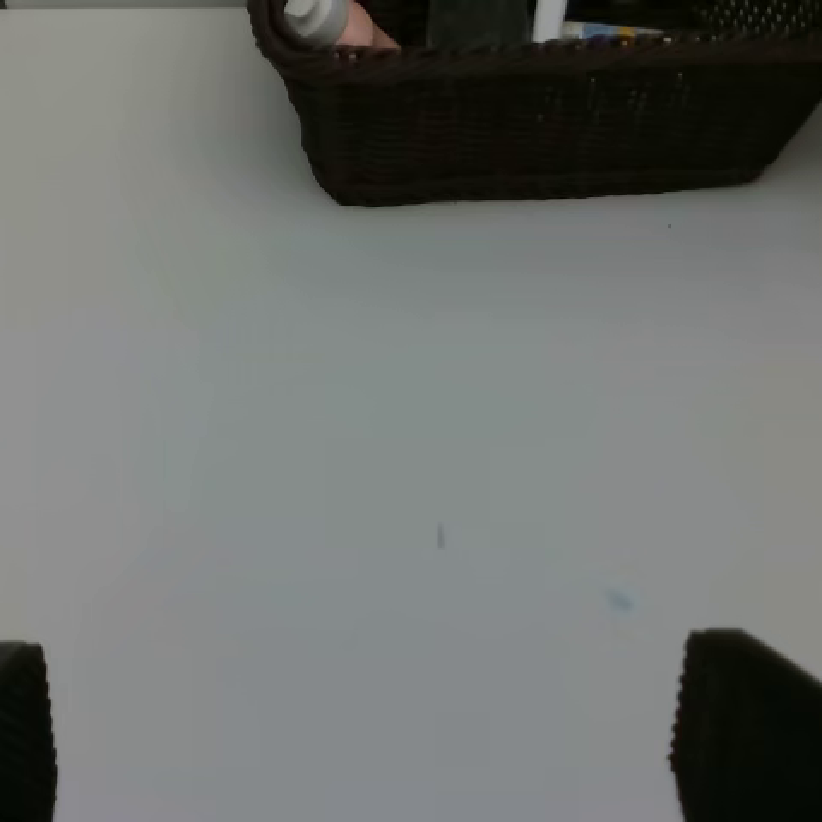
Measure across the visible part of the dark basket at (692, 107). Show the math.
Actual span ≈ 22.7 cm
Edge pixels: (293, 102), (817, 102)
Span in the image = 817 − 293 = 524 px
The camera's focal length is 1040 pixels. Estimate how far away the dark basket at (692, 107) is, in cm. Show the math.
Depth = focal length × actual span ÷ span in the image = 1040 × 22.7 ÷ 524 = 45.1 cm
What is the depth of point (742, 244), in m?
0.523
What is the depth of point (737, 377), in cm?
47.3
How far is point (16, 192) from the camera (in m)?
0.546
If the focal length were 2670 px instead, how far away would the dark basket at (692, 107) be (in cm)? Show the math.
Depth = focal length × actual span ÷ span in the image = 2670 × 22.7 ÷ 524 = 115.7 cm
